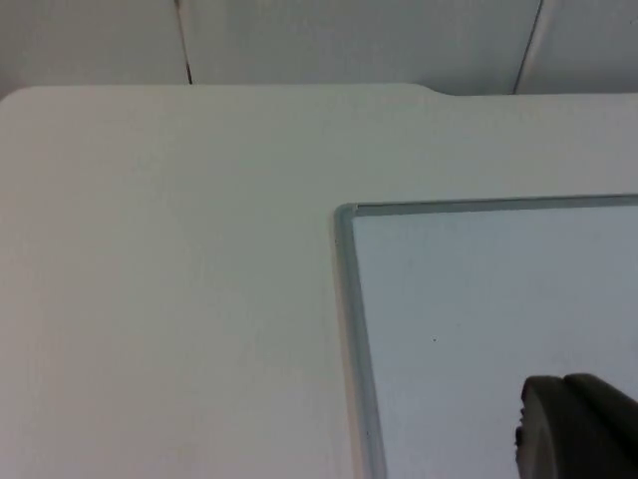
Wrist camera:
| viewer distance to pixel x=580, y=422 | 9.7 cm |
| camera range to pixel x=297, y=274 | 53.4 cm |
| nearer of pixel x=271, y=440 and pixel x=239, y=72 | pixel x=271, y=440 |
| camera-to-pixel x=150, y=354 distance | 47.3 cm |
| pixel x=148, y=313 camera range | 49.9 cm |
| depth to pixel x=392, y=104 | 71.7 cm |
